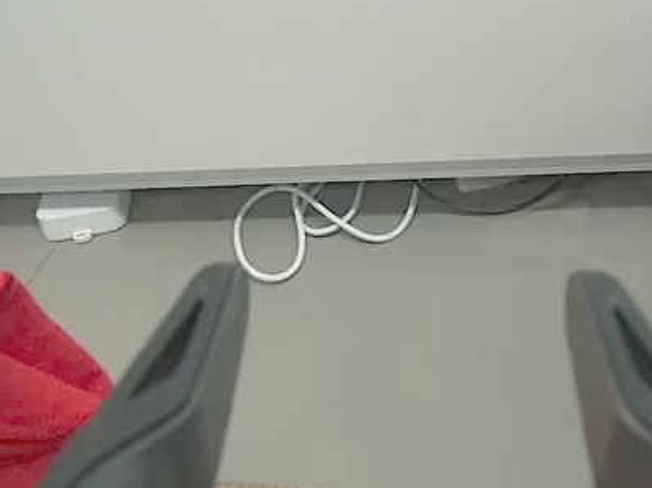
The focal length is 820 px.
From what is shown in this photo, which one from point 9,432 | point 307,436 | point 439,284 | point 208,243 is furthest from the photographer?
point 208,243

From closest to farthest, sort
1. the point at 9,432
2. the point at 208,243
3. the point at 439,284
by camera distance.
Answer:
the point at 9,432
the point at 439,284
the point at 208,243

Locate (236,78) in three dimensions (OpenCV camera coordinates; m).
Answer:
(-0.083, -0.155, 0.769)

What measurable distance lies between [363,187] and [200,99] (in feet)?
0.694

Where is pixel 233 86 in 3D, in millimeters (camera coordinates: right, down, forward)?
(-87, -148, 774)

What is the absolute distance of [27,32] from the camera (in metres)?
0.775

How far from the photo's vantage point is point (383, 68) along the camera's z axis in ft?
2.409

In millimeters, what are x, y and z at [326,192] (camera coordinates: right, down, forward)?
(0, -58, 903)

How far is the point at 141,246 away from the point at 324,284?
222mm

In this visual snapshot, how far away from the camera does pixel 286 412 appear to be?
0.685 meters

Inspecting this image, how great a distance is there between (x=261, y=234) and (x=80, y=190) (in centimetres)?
19.9

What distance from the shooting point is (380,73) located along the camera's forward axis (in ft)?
2.419

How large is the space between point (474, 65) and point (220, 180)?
292 millimetres

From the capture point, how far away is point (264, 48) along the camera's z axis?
74.2cm

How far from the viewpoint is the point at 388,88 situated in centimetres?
74.5

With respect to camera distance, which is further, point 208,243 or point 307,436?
point 208,243

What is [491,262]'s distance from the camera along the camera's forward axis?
784 mm

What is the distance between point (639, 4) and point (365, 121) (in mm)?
268

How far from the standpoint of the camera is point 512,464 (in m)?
0.606

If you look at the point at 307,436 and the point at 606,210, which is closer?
the point at 307,436

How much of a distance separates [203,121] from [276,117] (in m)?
0.073

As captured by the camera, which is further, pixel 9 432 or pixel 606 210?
pixel 606 210

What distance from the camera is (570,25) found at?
675 millimetres
